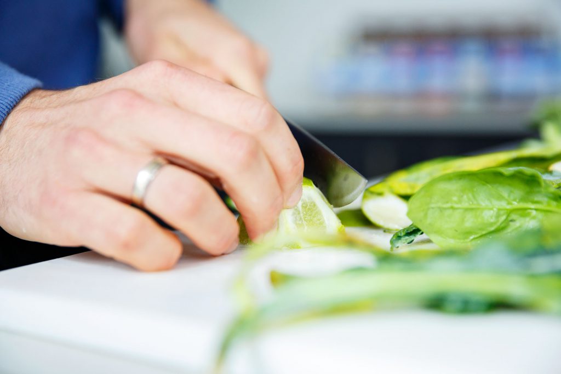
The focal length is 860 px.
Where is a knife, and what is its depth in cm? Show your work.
Position in the image: (328, 168)
Opposite edges: (284, 119), (354, 200)
Apparent size = sqrt((354 - 284)^2 + (200 - 119)^2) = 107 px
Real size ≈ 5.3 cm
Distance = focal length * real size / apparent size = 860 * 5.3 / 107 = 42.6 cm
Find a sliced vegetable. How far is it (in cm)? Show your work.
Position in the image: (301, 220)
Opposite edges: (242, 243), (332, 207)
Apparent size = sqrt((332 - 242)^2 + (243 - 207)^2) = 97 px
Real size ≈ 4.5 cm
Distance = focal length * real size / apparent size = 860 * 4.5 / 97 = 39.9 cm
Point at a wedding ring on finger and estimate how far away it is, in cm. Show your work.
Position in the image: (146, 179)
Opposite edges: (133, 203), (159, 156)
Apparent size = sqrt((159 - 133)^2 + (203 - 156)^2) = 54 px
Real size ≈ 2.2 cm
Distance = focal length * real size / apparent size = 860 * 2.2 / 54 = 35.0 cm
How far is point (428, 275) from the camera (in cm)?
28.0
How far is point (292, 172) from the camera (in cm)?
37.7
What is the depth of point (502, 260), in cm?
28.9
